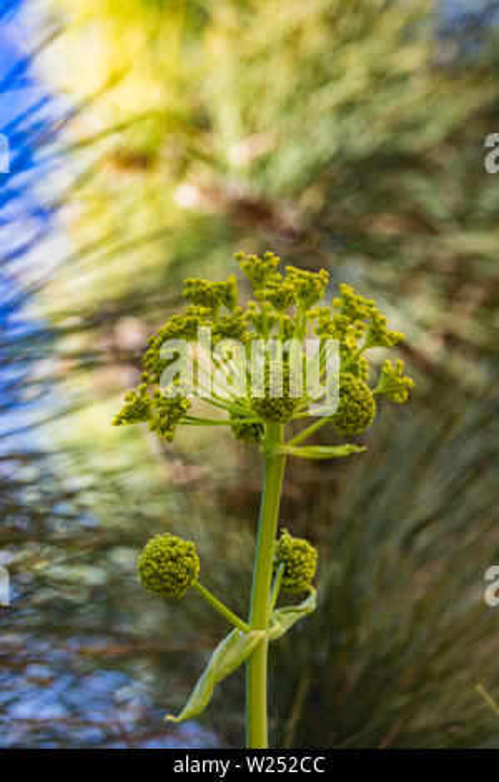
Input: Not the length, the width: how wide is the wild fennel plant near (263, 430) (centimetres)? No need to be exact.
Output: 11
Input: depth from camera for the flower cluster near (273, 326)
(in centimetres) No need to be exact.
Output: 57
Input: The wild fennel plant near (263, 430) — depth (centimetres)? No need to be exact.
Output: 58
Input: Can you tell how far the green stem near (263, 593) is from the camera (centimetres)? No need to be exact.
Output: 55
